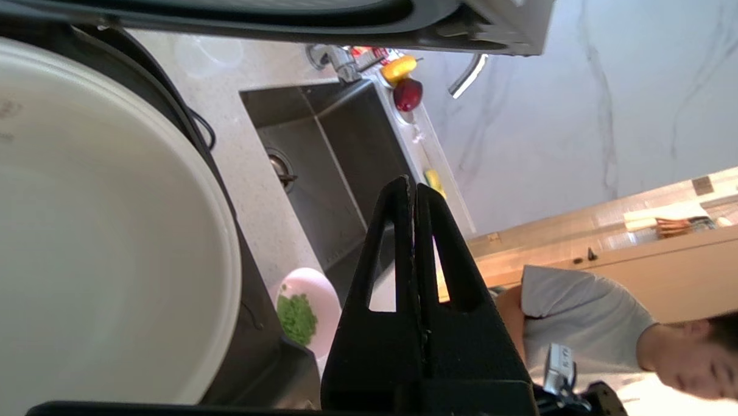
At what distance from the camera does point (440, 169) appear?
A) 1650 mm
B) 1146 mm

B) 1146 mm

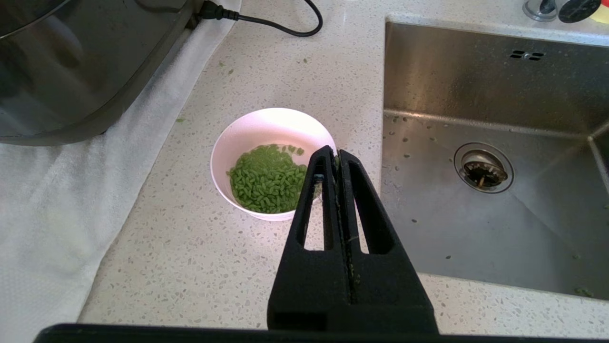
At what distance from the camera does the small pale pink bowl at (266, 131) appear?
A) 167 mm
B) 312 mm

B) 312 mm

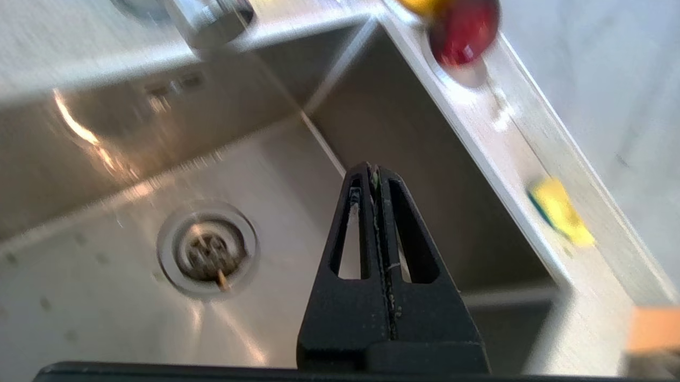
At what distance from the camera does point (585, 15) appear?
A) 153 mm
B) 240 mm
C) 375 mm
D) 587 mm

C) 375 mm

